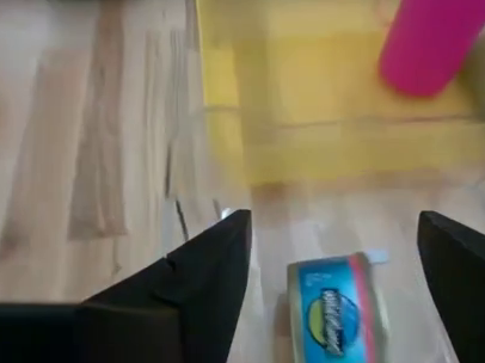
To pan the camera from the pink bottle at (441, 14) toward the small blue-labelled can at (332, 325), which way should it turn, left or right?
A) right B) left
B) left
With the camera held level facing north, which way from centre lies the small blue-labelled can at (332, 325), east or west?
A) east B) west
A) east
Rotate this image 180 degrees: would the small blue-labelled can at (332, 325) then appear lower than the pink bottle at (441, 14)?
A) no B) yes
A) no
Stretching a string straight from the camera to each, which of the pink bottle at (441, 14) or the small blue-labelled can at (332, 325) needs less string?
A) the small blue-labelled can B) the pink bottle
A) the small blue-labelled can
If a background remover erased everything farther away than the nearer of the pink bottle at (441, 14) and the small blue-labelled can at (332, 325), would the pink bottle at (441, 14) be erased?
A) no B) yes
B) yes
